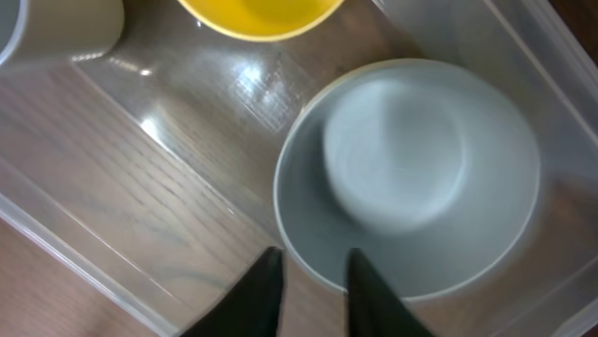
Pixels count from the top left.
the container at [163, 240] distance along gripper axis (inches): 5
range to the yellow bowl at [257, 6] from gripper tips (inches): 6
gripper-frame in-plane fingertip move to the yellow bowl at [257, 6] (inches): left: 1, up: 3
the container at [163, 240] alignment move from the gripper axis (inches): left: 4, down: 3
